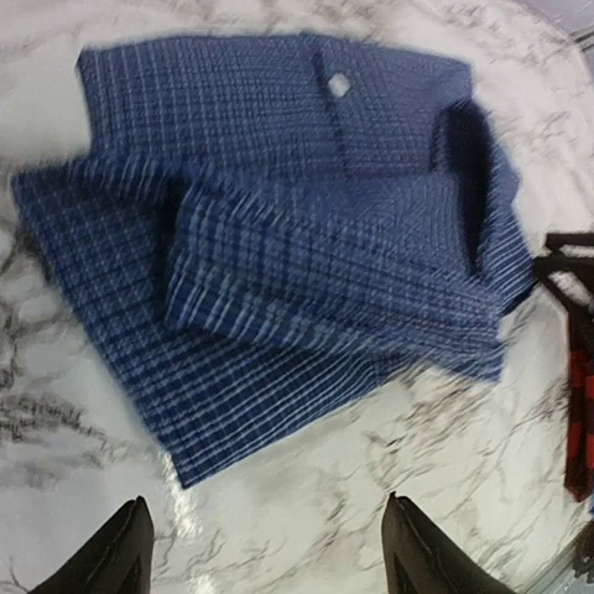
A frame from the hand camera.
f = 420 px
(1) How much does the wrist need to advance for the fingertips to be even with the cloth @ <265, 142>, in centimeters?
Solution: 16.7
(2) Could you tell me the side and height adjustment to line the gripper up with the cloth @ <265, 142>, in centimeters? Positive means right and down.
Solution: -0.1, -7.8
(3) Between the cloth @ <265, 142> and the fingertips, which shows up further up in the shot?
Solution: the cloth @ <265, 142>
